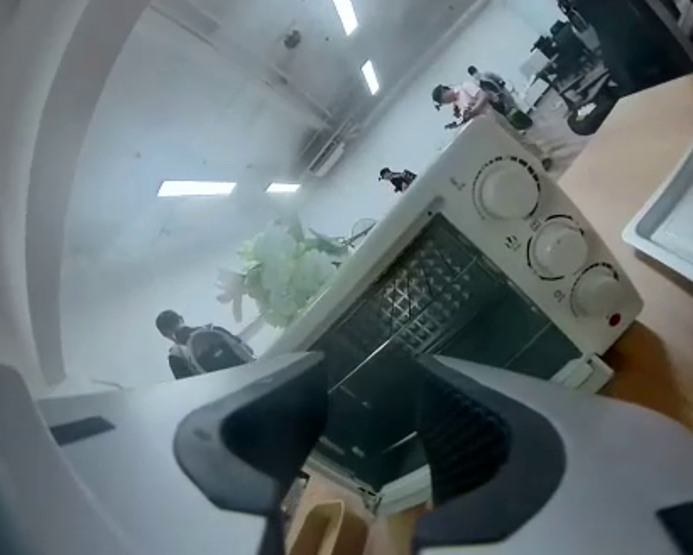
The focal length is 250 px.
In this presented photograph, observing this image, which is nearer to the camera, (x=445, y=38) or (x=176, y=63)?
(x=176, y=63)

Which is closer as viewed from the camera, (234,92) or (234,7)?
(234,7)

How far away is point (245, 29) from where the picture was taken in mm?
1878

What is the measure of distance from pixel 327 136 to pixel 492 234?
540.2cm

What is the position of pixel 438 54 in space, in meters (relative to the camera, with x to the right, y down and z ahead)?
(1.793, -4.369, 3.684)

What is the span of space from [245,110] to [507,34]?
16.369ft

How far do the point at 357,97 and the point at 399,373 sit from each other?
5359 mm

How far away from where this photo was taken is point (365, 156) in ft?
16.094

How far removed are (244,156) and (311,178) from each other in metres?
1.995

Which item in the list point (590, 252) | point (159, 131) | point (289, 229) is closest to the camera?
point (590, 252)

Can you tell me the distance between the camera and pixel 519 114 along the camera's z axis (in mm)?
1990

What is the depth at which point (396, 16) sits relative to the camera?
2.966 metres

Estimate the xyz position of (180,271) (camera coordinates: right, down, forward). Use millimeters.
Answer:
(-2418, -15, 3441)

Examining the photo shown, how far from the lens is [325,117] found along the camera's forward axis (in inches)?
171.76

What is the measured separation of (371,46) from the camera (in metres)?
3.361

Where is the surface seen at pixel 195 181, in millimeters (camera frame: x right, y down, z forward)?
(-1675, -978, 2467)

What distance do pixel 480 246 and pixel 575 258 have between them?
0.075 meters

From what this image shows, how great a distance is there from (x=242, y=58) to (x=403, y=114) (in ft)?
10.991

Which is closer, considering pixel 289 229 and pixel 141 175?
pixel 289 229

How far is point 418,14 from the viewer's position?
3.133 metres

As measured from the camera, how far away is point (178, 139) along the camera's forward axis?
2.435 meters

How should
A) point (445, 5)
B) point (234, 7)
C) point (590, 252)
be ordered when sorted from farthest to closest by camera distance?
1. point (445, 5)
2. point (234, 7)
3. point (590, 252)

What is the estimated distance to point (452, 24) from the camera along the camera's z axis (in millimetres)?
3316
